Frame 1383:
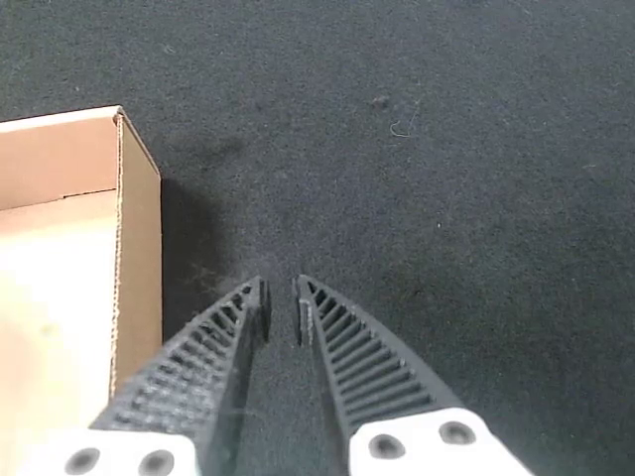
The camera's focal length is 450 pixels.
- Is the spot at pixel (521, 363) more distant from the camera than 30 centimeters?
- no
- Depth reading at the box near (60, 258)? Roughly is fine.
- The depth is 23 centimeters.
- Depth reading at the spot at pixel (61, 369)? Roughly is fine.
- 20 centimeters or so.
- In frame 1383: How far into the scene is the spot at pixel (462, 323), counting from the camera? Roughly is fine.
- 19 centimeters from the camera.
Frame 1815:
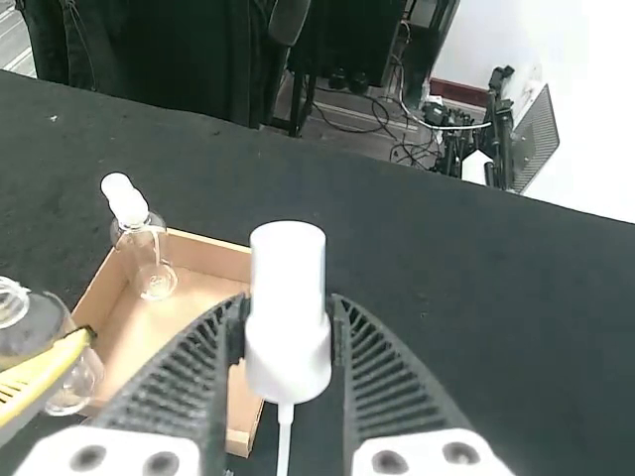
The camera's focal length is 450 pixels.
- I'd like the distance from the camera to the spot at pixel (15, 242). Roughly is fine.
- 42 centimeters from the camera.
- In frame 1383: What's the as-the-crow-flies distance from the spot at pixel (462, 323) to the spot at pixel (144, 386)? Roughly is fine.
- 14 centimeters or so.
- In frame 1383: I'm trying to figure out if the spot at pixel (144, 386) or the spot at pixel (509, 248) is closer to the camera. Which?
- The spot at pixel (144, 386) is closest.
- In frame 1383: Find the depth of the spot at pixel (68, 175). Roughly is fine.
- Approximately 23 centimeters.
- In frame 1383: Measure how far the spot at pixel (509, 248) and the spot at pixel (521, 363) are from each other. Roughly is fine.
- approx 5 centimeters
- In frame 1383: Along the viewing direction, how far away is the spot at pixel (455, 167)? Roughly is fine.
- The camera is 23 centimeters from the spot at pixel (455, 167).
